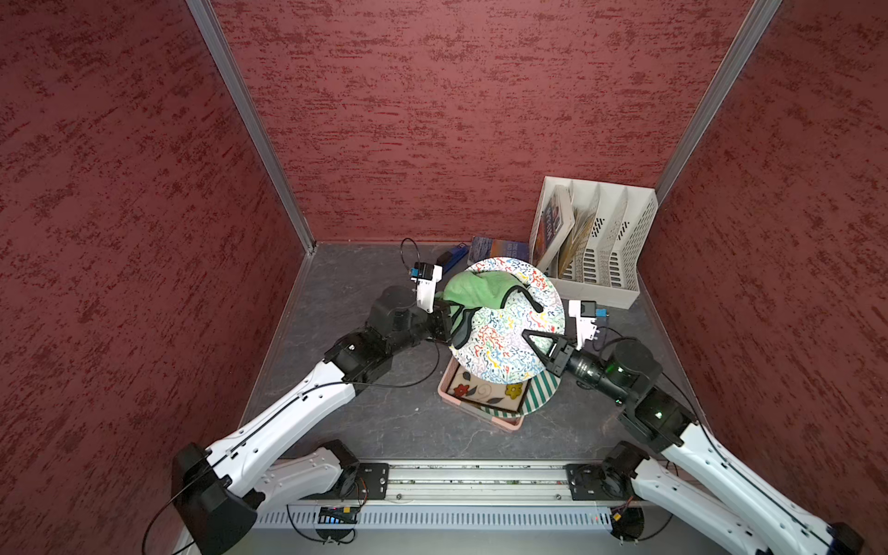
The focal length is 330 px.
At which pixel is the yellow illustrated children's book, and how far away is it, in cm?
(581, 229), 95.9 cm
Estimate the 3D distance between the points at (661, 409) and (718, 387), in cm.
48.8
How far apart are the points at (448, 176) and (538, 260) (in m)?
0.391
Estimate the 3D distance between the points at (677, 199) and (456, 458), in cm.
97.4
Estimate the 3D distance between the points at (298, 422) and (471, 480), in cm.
49.3
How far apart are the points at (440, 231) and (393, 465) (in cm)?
76.1
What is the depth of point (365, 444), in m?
0.805
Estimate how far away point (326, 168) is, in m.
1.027
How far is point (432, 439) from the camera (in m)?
0.815
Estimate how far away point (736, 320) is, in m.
0.804
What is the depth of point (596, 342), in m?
0.612
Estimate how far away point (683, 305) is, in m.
0.987
